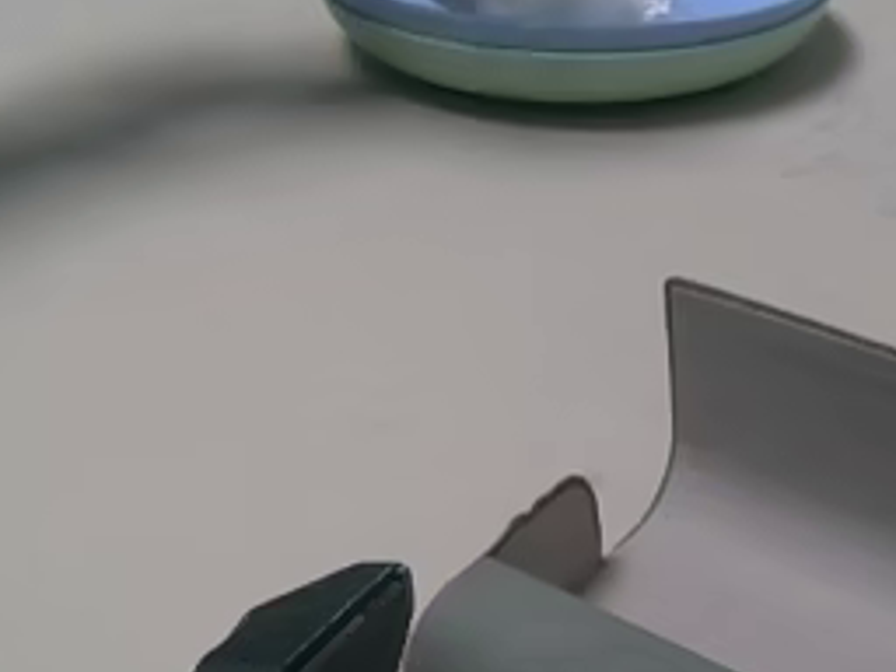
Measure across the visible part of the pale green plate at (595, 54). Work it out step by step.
True size: about 14.7 cm
Opposite edges: (365, 53), (781, 56)
Size in the image = sqrt((781 - 365)^2 + (56 - 53)^2) = 416 px
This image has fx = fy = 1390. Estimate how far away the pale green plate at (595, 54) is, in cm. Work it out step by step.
Distance = focal length * true size / size in the image = 1390 * 14.7 / 416 = 49.1 cm
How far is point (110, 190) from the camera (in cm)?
42.0
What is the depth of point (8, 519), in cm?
29.1
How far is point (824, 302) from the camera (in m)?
0.375
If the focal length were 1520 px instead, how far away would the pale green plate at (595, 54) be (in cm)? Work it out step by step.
Distance = focal length * true size / size in the image = 1520 * 14.7 / 416 = 53.7 cm
